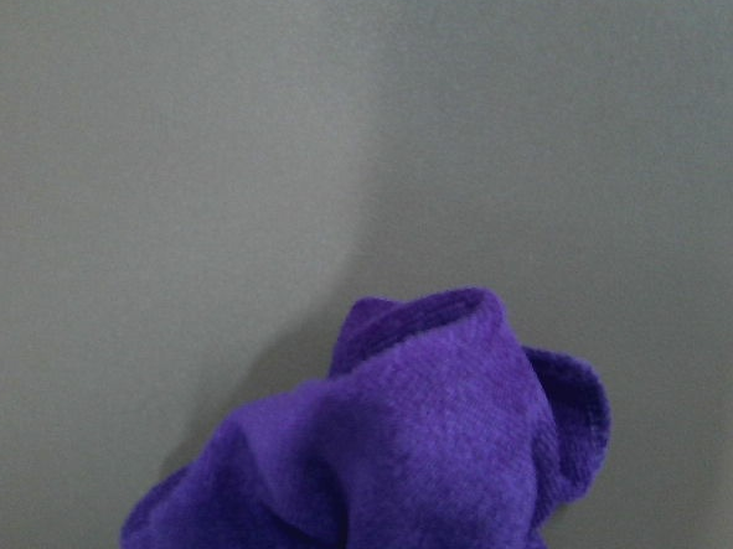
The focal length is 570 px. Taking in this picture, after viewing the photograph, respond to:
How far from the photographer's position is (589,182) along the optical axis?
15.6 cm

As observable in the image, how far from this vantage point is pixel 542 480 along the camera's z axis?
0.13m

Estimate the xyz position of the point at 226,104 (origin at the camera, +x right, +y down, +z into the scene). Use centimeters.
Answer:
(-3.7, -4.5, 15.2)

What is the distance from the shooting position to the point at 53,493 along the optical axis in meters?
0.15

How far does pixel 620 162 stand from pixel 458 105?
0.153 feet

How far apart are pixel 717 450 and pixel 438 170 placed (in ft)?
0.36

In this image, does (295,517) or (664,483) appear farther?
(664,483)

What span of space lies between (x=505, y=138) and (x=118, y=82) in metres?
0.10

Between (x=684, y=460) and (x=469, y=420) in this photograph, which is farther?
(x=684, y=460)

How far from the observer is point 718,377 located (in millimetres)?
158

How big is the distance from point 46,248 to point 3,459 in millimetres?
57

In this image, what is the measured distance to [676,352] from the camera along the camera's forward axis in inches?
6.19

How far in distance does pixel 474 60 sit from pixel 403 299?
6.7 centimetres

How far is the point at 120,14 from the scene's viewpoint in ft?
0.49

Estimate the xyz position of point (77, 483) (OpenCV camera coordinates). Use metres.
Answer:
(-0.077, 0.056, 0.150)

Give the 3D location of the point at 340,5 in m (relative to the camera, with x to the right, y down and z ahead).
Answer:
(-0.007, -0.072, 0.153)

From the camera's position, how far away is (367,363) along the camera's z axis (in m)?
0.12

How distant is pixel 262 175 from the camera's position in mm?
152

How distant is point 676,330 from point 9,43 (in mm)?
194

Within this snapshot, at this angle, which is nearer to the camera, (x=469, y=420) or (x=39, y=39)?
(x=469, y=420)

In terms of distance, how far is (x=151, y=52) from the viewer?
0.15 meters
